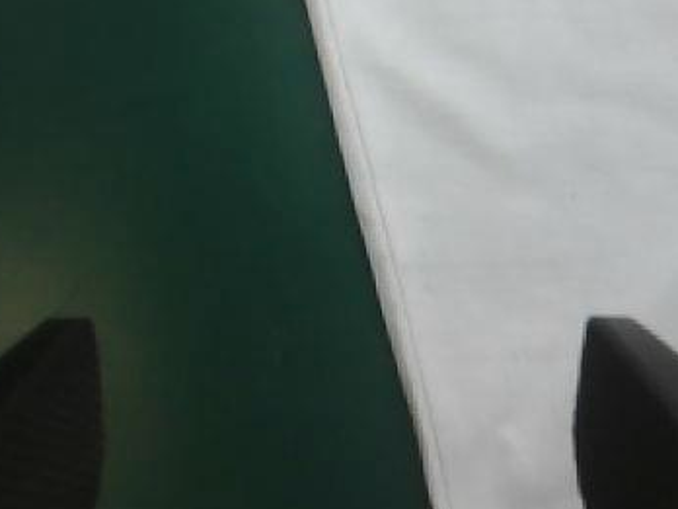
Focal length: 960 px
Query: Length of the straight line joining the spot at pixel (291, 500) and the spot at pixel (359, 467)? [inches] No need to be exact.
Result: About 1 inch.
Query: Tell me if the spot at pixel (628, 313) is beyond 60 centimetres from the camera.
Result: No.
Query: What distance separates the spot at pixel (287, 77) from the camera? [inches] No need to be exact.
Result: About 11 inches.
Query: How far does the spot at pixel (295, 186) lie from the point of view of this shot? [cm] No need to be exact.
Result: About 29 centimetres.
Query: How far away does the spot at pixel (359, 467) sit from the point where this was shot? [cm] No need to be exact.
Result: About 30 centimetres.
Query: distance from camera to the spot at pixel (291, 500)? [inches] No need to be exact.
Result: About 12 inches.
